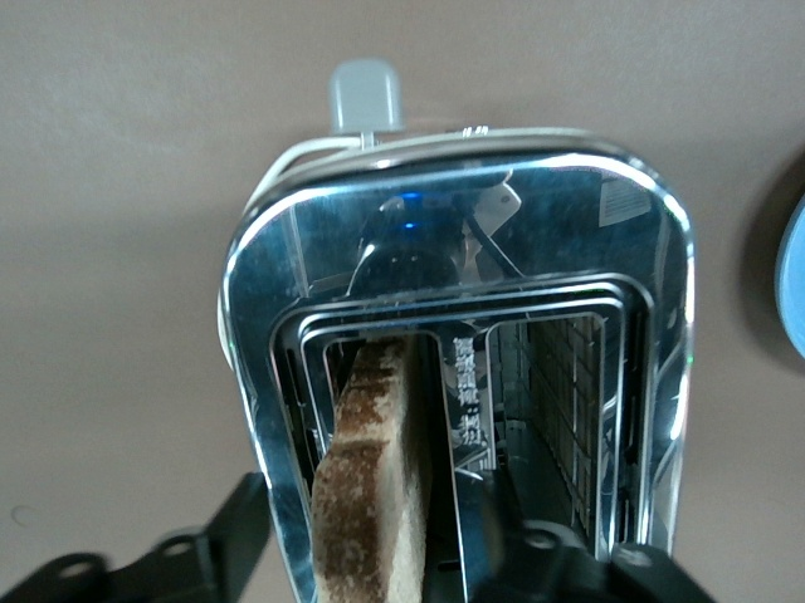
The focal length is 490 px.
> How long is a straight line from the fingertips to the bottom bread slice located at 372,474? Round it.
about 1 in
